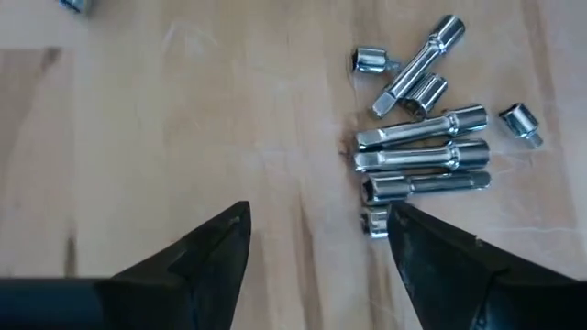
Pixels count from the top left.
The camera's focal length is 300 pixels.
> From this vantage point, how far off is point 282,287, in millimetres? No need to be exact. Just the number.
150
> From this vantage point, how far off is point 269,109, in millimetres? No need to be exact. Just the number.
160
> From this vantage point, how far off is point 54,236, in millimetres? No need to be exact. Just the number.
140
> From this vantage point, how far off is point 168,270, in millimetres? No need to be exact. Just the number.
58
